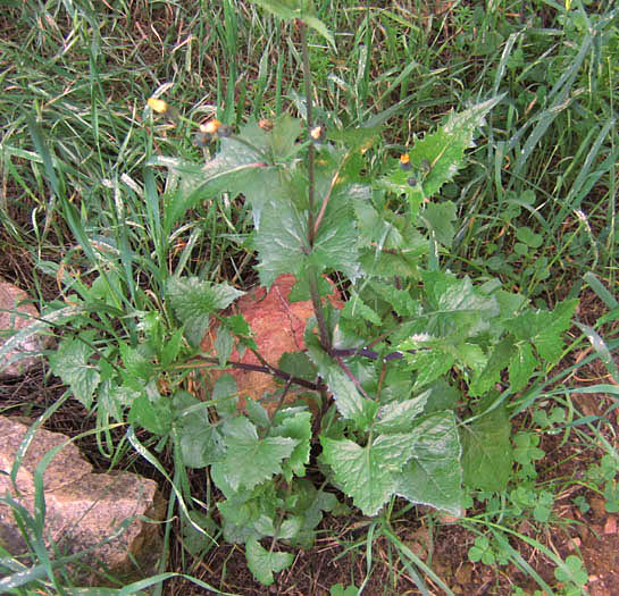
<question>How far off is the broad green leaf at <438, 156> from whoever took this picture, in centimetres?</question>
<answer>79.5 centimetres</answer>
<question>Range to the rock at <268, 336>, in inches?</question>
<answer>40.7 inches</answer>
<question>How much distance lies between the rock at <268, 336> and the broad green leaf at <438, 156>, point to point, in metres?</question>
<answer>0.335 metres</answer>
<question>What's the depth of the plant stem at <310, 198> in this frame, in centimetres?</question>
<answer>76.5 centimetres</answer>
